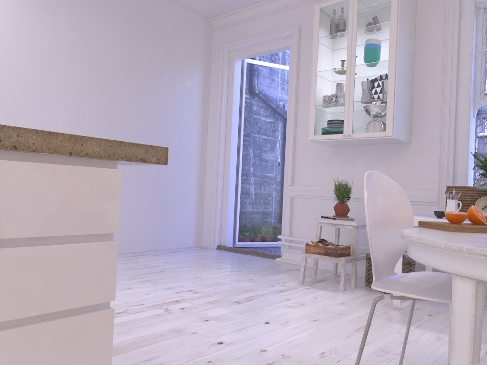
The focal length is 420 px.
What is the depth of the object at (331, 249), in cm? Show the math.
Endpoints: (305, 244), (350, 251)
True size: about 37.3 cm
Size in pixels = sqrt((350 - 305)^2 + (251 - 244)^2) = 46 px
Depth = focal length * true size / size in pixels = 420 * 37.3 / 46 = 340.6 cm
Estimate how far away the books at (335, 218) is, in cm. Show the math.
Endpoints: (320, 216), (353, 218)
True size: about 28.7 cm
Size in pixels = sqrt((353 - 320)^2 + (218 - 216)^2) = 33 px
Depth = focal length * true size / size in pixels = 420 * 28.7 / 33 = 365.3 cm
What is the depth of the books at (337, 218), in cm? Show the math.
Endpoints: (320, 216), (353, 219)
True size: about 29.0 cm
Size in pixels = sqrt((353 - 320)^2 + (219 - 216)^2) = 33 px
Depth = focal length * true size / size in pixels = 420 * 29.0 / 33 = 369.1 cm
